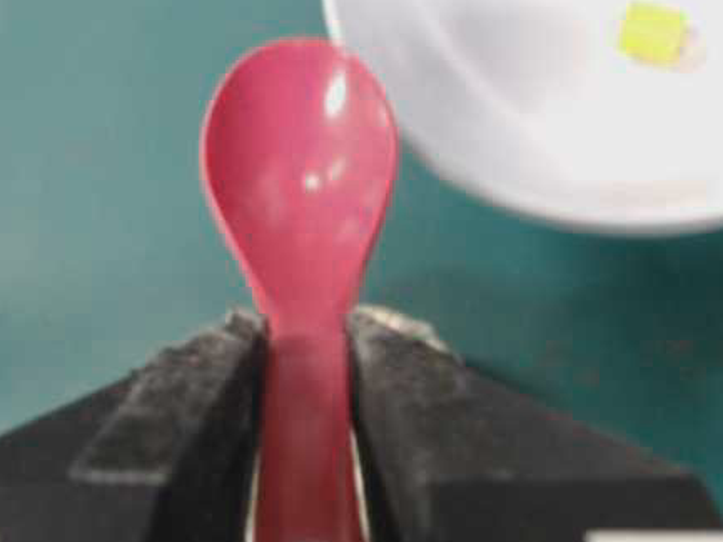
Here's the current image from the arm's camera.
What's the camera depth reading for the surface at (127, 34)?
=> 35.5 centimeters
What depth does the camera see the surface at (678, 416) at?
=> 26.7 centimeters
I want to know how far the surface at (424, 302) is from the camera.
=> 29.4 centimeters
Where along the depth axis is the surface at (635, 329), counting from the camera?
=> 27.8 centimeters
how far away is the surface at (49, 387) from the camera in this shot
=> 30.9 centimeters
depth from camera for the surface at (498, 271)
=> 29.3 centimeters
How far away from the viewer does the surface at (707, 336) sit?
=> 27.3 centimeters
